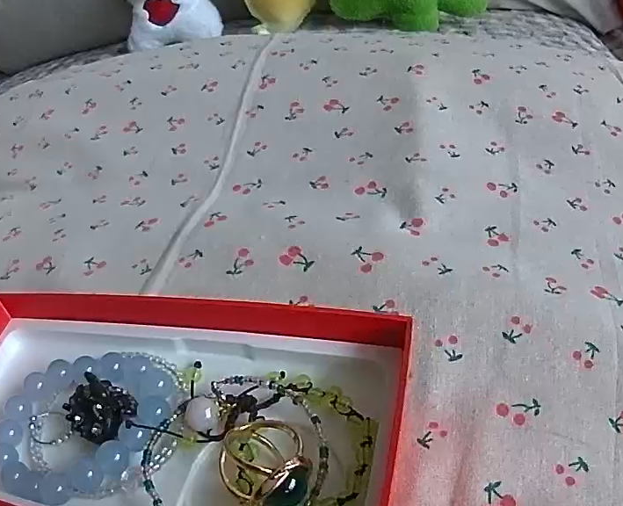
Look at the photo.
the spot at pixel (360, 191) or the spot at pixel (78, 115) in front: spot at pixel (360, 191)
farther item, the spot at pixel (458, 292) vs the spot at pixel (371, 442): spot at pixel (458, 292)
distance from the spot at pixel (458, 292) to the spot at pixel (78, 115) (m): 0.348
